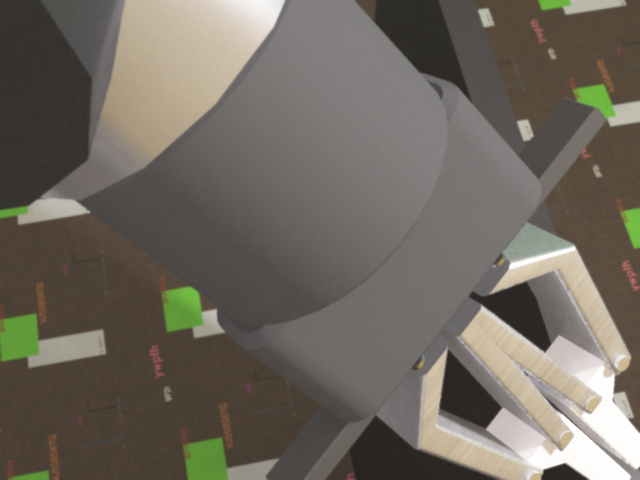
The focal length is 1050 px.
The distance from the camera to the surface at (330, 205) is 21.3 cm.
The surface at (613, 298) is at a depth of 170.8 cm.
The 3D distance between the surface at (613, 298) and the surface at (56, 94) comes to 163.8 cm.
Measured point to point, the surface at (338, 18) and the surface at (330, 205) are 3.8 cm apart.
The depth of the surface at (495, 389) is 30.3 cm.
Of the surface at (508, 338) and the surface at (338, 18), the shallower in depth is the surface at (338, 18).
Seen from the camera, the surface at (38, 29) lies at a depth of 14.5 cm.
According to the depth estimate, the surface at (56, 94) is 15.8 cm from the camera.
